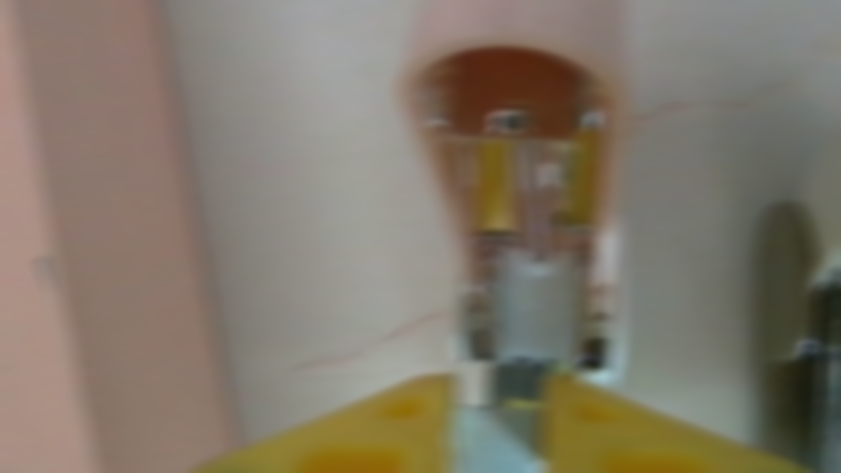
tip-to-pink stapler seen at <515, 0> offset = 0.1cm right / 6.1cm up / 1.2cm back
